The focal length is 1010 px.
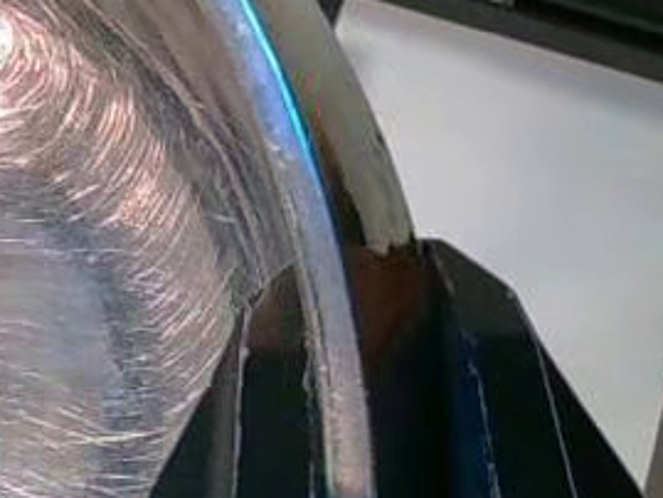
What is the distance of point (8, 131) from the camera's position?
0.414ft

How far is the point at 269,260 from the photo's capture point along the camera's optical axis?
0.107 m

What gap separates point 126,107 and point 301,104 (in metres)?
0.042

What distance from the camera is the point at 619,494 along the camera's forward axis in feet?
0.241

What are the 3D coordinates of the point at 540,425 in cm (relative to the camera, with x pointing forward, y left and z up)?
(7.6, -1.5, -1.3)

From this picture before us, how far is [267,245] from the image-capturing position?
107 mm

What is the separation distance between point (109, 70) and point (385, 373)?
0.057 meters

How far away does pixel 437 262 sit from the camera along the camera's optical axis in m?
0.089

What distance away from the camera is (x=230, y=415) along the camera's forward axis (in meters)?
0.078

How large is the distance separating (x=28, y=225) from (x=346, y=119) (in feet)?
0.190

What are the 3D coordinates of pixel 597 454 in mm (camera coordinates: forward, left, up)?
(75, -19, -15)

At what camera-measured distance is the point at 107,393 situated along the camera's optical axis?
12.4 centimetres

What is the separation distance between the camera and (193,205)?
0.114m

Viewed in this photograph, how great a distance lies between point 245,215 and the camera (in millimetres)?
108

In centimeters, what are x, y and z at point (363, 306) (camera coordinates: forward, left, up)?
(7.9, -0.2, -0.4)
